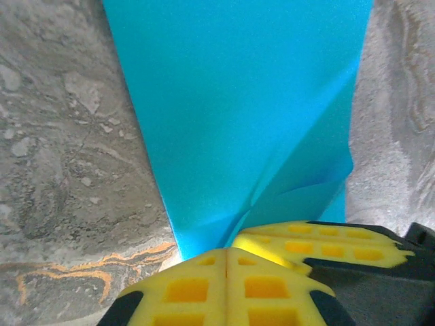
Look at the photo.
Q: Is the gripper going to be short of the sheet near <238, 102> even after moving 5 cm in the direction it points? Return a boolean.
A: False
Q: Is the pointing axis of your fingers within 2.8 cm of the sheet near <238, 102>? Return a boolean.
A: False
